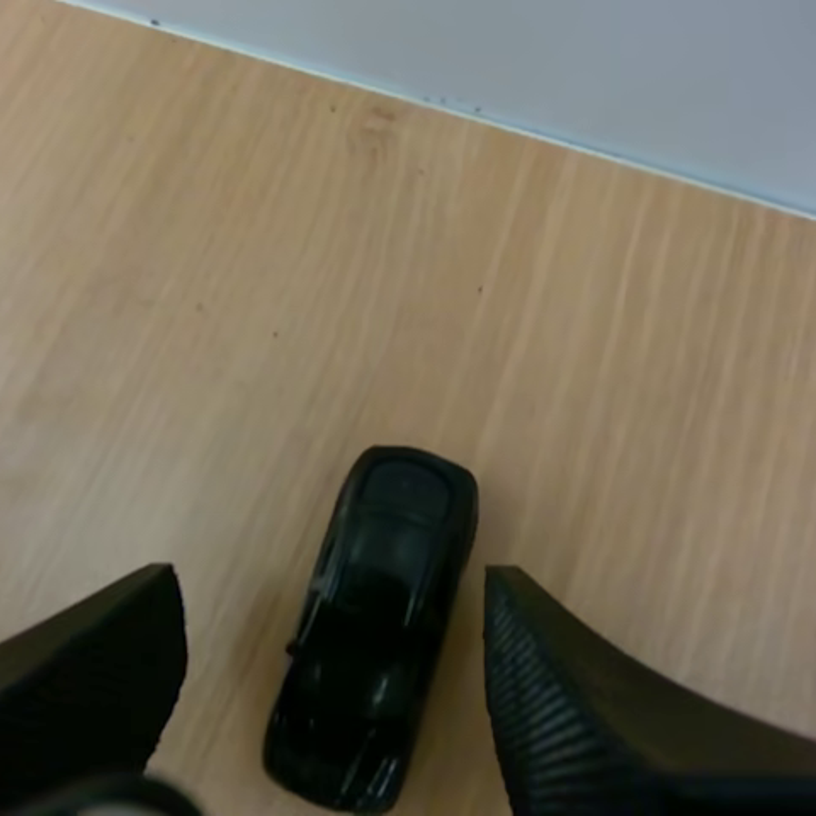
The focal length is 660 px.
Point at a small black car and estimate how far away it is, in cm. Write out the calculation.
Position in the image: (373, 653)
Edge pixels: (303, 609), (439, 648)
Size in the image = sqrt((439 - 303)^2 + (648 - 609)^2) = 141 px
Physical size: about 2.6 cm
Distance from the camera = focal length * physical size / size in the image = 660 * 2.6 / 141 = 12.2 cm
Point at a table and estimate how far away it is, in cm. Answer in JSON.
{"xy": [99, 274], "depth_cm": 16.3}
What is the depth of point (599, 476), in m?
0.142
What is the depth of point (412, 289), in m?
0.157
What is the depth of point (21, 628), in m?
0.141
